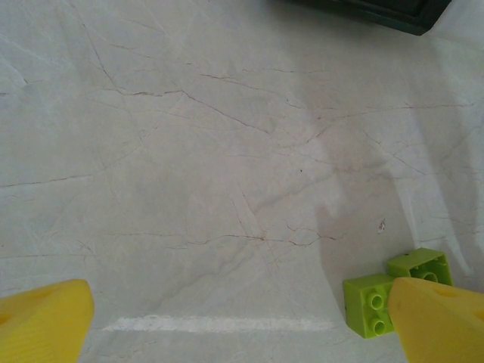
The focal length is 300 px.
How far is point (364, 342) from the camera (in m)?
0.202
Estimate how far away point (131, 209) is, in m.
0.168
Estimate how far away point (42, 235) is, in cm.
15.7
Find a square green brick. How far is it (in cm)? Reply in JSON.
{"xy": [367, 293], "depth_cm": 18.3}
